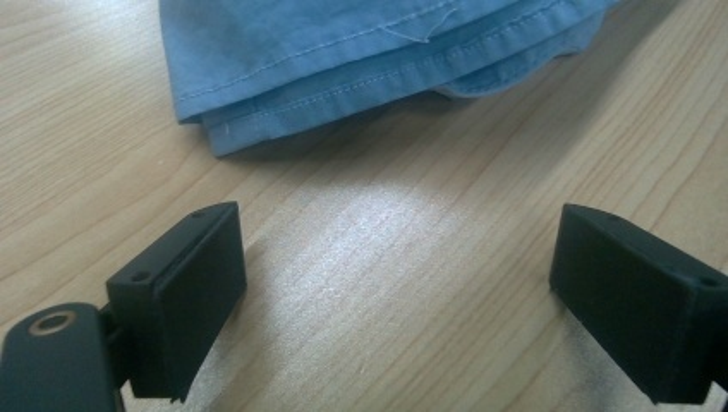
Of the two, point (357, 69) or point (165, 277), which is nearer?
point (165, 277)

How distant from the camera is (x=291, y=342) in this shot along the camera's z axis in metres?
0.094

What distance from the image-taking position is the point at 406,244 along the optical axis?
106 millimetres

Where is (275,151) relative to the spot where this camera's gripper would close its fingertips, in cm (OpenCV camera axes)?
(-3.8, -2.5, 0.7)

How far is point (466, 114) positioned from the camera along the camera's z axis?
0.418 ft

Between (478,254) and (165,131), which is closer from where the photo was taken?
(478,254)

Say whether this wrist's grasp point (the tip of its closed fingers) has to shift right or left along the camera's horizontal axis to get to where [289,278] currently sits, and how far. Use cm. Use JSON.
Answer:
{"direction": "left", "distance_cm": 3.0}

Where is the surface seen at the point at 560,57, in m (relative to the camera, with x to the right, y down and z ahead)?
(0.074, -0.056, 0.140)

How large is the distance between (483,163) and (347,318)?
6.4 centimetres

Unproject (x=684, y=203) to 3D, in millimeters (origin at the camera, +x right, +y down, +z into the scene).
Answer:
(96, -1, 111)

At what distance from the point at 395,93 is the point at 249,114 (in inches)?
1.63

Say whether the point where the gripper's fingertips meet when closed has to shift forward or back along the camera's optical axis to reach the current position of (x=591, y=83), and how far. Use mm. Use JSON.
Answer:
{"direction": "forward", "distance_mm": 21}

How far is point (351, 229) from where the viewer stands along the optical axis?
10.8cm

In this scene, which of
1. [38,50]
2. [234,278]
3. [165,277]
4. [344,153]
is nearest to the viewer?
[165,277]

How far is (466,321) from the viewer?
0.316ft

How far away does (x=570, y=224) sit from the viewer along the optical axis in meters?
0.082

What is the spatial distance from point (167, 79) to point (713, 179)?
18.6cm

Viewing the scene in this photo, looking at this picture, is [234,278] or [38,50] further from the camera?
[38,50]

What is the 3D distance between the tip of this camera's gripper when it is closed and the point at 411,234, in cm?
0.7

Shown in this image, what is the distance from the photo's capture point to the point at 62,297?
0.099 m

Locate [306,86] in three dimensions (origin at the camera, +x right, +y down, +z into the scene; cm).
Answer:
(-1.5, -3.2, 9.8)

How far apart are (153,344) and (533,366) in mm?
84

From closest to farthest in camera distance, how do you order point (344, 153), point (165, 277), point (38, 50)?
1. point (165, 277)
2. point (344, 153)
3. point (38, 50)

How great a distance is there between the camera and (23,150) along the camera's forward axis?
0.121 metres

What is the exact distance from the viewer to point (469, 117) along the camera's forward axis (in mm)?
127

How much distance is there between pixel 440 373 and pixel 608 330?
0.125ft
